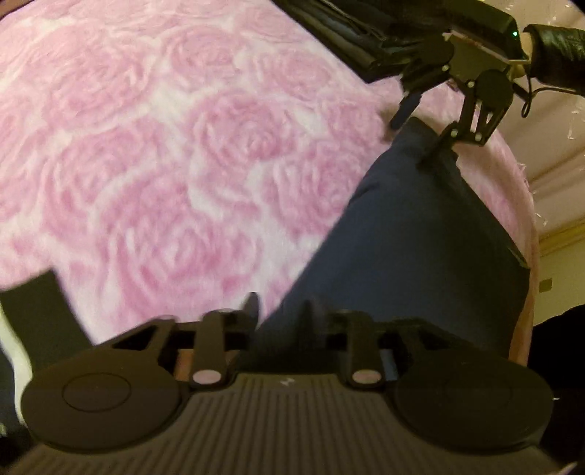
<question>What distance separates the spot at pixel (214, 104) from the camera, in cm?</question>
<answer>Measured from the camera, the spot at pixel (214, 104) is 23.0 cm away.</answer>
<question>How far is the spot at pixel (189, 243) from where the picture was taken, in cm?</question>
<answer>In this image, the depth of the spot at pixel (189, 243) is roughly 18.6 cm.</answer>
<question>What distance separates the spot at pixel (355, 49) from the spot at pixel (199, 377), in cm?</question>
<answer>In the real scene, the spot at pixel (355, 49) and the spot at pixel (199, 377) are separated by 42.6 cm, point to point.</answer>
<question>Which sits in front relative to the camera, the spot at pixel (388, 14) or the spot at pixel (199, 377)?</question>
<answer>Of the spot at pixel (388, 14) and the spot at pixel (199, 377), the shallower in depth is the spot at pixel (199, 377).</answer>
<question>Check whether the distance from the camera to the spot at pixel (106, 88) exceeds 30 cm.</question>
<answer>No.</answer>
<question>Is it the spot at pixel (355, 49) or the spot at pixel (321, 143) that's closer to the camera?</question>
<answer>Between the spot at pixel (321, 143) and the spot at pixel (355, 49), the nearer to the camera turns out to be the spot at pixel (321, 143).</answer>
